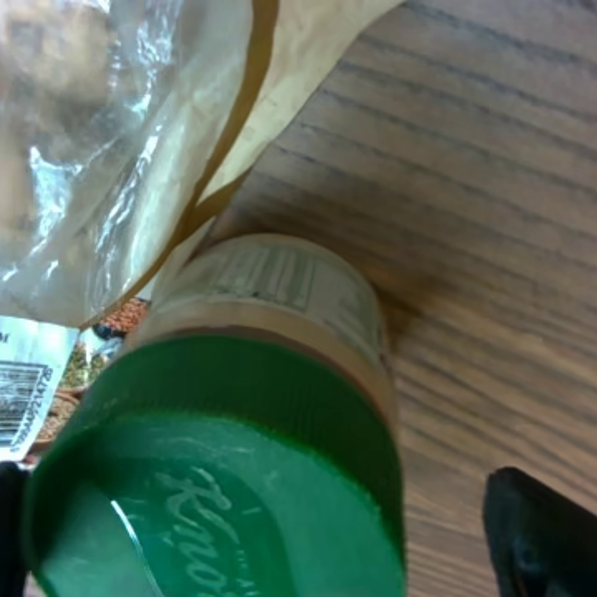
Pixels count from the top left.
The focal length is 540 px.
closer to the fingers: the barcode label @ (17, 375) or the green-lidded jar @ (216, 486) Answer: The green-lidded jar is closer.
